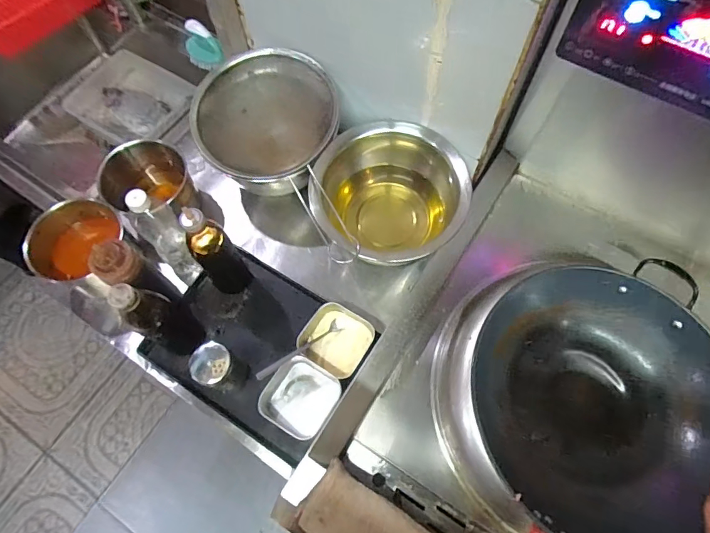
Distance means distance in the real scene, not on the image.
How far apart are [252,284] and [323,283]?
12.9 cm

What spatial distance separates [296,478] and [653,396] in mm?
550

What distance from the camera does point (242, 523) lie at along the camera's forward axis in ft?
4.885

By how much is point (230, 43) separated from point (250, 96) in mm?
166

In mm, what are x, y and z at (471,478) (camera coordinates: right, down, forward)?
(175, 317, 664)

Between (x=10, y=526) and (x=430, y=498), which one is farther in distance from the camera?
(x=10, y=526)

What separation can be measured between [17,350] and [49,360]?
0.098 m

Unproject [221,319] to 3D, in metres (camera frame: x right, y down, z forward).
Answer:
(-0.239, 0.095, 0.798)

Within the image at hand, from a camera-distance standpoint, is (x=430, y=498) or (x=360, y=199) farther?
(x=360, y=199)

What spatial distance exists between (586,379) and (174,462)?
4.178ft

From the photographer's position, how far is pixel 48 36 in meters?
1.001

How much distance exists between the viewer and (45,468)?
1.386 metres

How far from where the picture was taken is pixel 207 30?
97.6cm

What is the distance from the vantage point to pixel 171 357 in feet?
2.669

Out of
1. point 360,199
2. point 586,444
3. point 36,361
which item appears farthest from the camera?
point 36,361

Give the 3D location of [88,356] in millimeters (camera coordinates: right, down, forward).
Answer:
(-908, 307, 1521)

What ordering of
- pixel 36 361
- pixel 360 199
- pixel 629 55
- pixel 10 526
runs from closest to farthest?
1. pixel 629 55
2. pixel 360 199
3. pixel 10 526
4. pixel 36 361

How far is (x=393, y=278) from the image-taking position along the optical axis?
815 mm

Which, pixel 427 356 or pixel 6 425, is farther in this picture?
pixel 6 425

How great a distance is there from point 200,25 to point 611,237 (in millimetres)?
952

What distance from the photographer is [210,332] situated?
0.780 meters

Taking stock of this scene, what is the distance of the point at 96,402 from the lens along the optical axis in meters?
1.465

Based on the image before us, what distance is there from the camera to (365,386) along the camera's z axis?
2.260 feet
